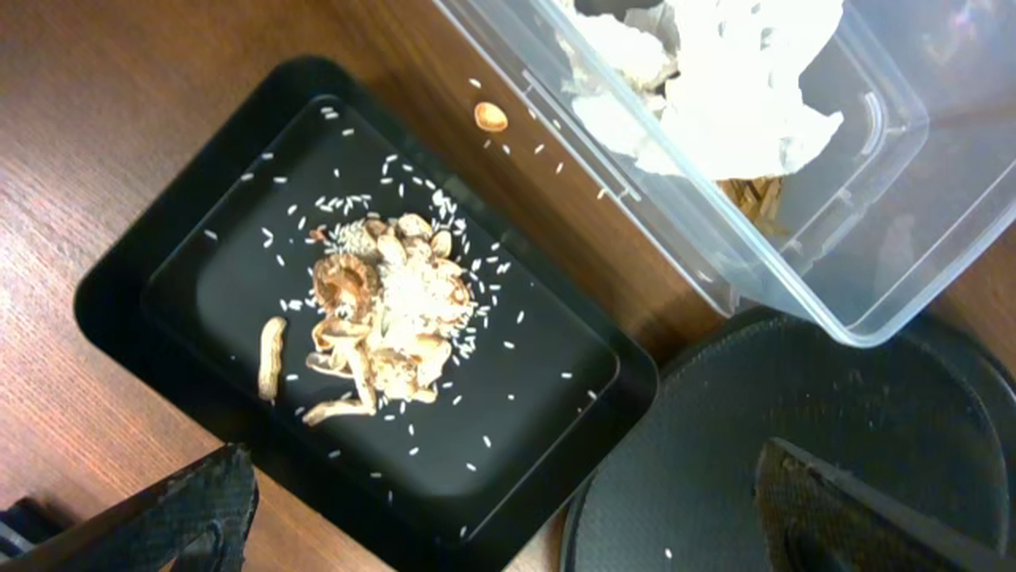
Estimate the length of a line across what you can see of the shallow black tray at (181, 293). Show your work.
True size ≈ 27.4 cm
Edge pixels: (181, 174), (552, 512)
Size in the image = √((552 − 181)² + (512 − 174)²) = 502 px
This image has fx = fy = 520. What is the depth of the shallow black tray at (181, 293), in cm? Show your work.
Distance = focal length × true size / size in the image = 520 × 27.4 / 502 = 28.4 cm
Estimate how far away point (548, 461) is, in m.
0.330
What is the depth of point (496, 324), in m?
0.320
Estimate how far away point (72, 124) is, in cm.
28.1
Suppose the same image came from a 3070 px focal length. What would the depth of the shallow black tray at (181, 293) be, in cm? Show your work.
Distance = focal length × true size / size in the image = 3070 × 27.4 / 502 = 167.6 cm
